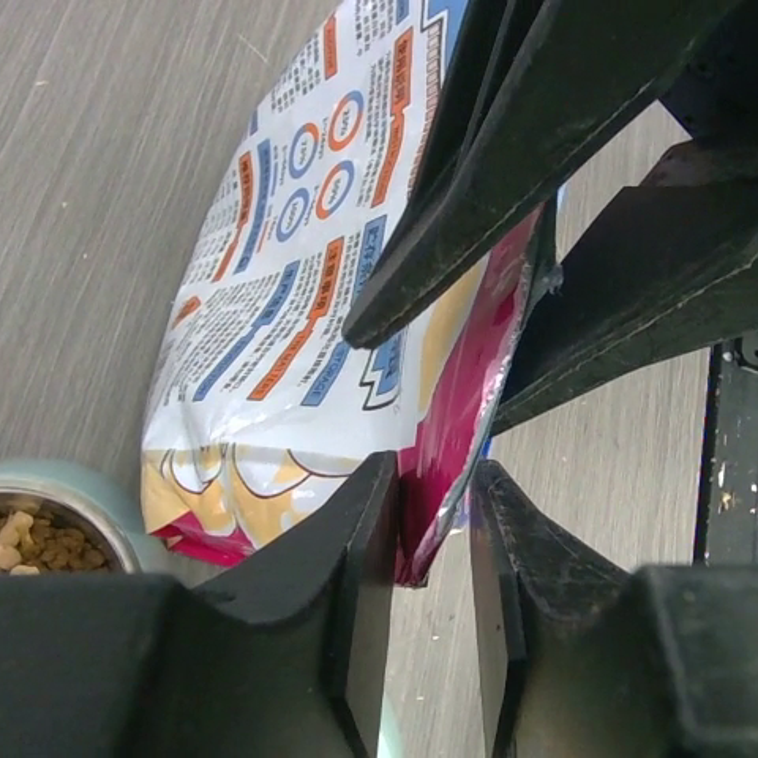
Input: Is the food bag @ 277,403 to your left, gripper-wise? Return a boolean.
Output: True
Input: 10 cm forward along the gripper axis — would that still leave it short of the food bag @ 277,403? Return a boolean.
Output: False
